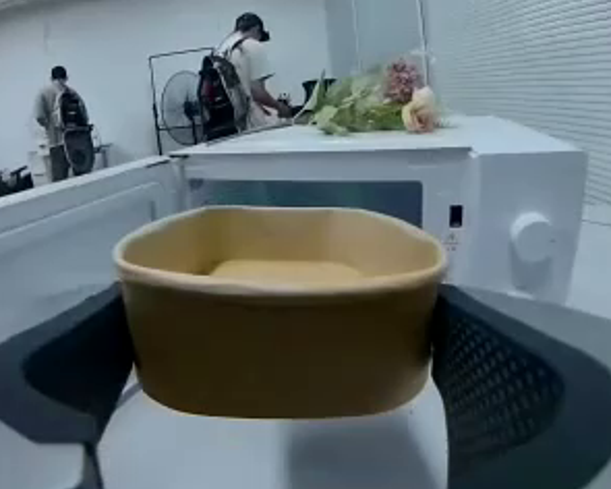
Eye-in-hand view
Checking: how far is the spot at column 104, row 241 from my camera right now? 0.32 m
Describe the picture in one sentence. A gripper holds a brown container in front of an open white microwave with flowers on top, while two people wearing backpacks stand in the background.
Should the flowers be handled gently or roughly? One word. Gently
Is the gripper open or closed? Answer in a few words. Partly open, around a container
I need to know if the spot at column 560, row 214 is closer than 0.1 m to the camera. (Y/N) N
